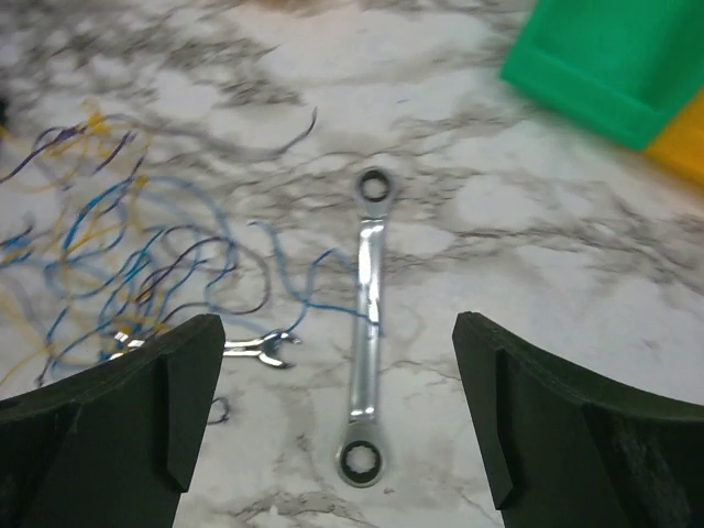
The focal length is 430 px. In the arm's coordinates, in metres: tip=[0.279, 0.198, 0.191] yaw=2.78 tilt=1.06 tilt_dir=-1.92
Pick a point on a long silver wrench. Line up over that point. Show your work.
Long silver wrench: pixel (363, 433)
Going straight down, the gripper lands at: (353, 337)
Offset right in the picture ≈ 0.007 m
Offset up in the picture ≈ -0.068 m
Picture right, in the arm's axes = (cos(yaw), sin(yaw)) = (cos(2.78), sin(2.78)) = (-0.935, 0.354)
Picture up, in the arm's axes = (-sin(yaw), cos(yaw)) = (-0.354, -0.935)
Move = offset right * picture right + offset up * picture up = 0.007 * (-0.935, 0.354) + (-0.068) * (-0.354, -0.935) = (0.018, 0.066) m
New position = tip + move = (0.279, 0.198) + (0.018, 0.066) = (0.297, 0.264) m
Length of the move = sqrt(0.018^2 + 0.066^2) = 0.068 m
Lined up before the move (within 0.02 m)? 0.068 >= 0.02, so no
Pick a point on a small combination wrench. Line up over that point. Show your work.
Small combination wrench: pixel (265, 347)
Going straight down, the gripper lands at: (353, 337)
Offset right in the picture ≈ -0.065 m
Offset up in the picture ≈ -0.006 m
Picture right, in the arm's axes = (cos(yaw), sin(yaw)) = (cos(2.78), sin(2.78)) = (-0.935, 0.354)
Picture up, in the arm's axes = (-sin(yaw), cos(yaw)) = (-0.354, -0.935)
Move = offset right * picture right + offset up * picture up = -0.065 * (-0.935, 0.354) + (-0.006) * (-0.354, -0.935) = (0.063, -0.017) m
New position = tip + move = (0.279, 0.198) + (0.063, -0.017) = (0.342, 0.181) m
Length of the move = sqrt(0.063^2 + (-0.017)^2) = 0.065 m
Lined up before the move (within 0.02 m)? 0.065 >= 0.02, so no
